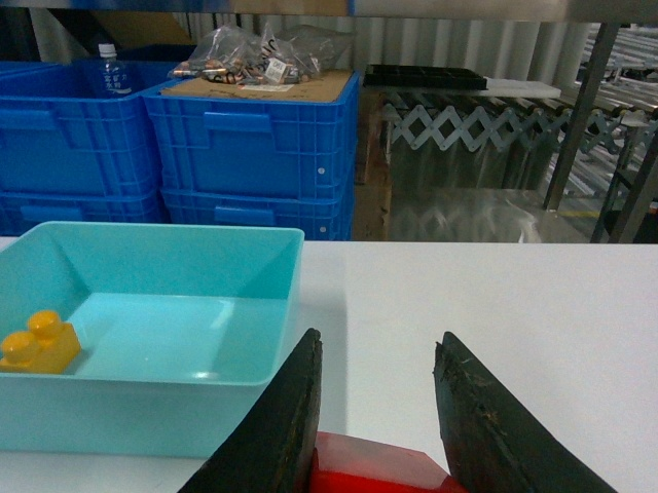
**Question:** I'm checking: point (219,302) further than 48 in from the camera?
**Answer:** No.

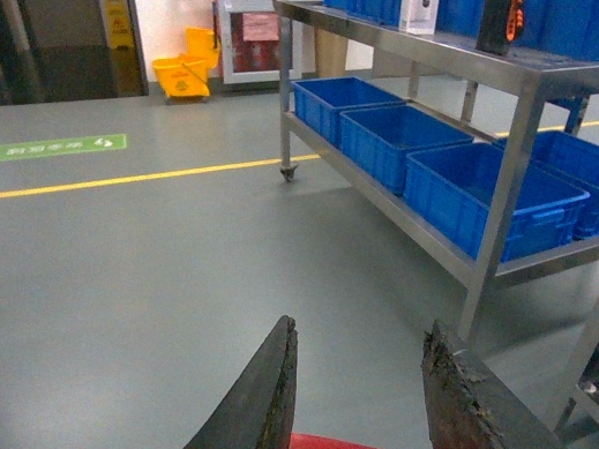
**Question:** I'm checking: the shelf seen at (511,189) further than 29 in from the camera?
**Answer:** Yes.

